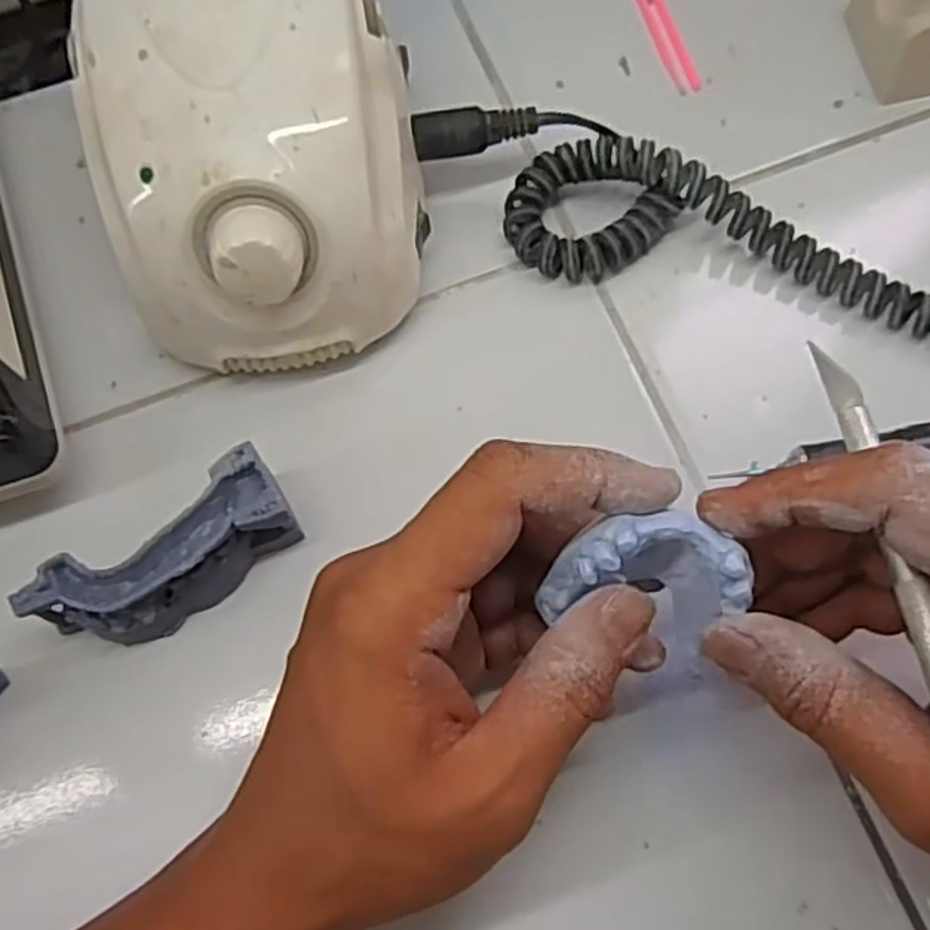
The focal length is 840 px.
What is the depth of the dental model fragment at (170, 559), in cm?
28.2
